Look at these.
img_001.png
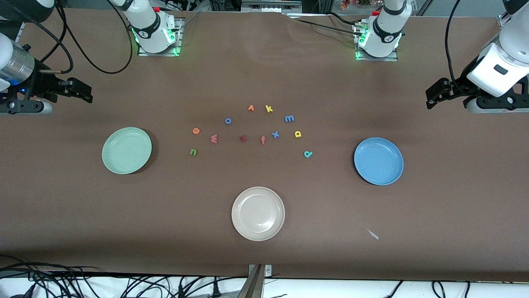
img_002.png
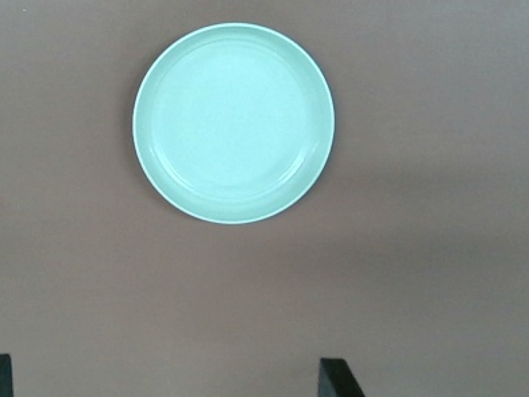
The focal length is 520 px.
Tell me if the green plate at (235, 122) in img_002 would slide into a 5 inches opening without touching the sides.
no
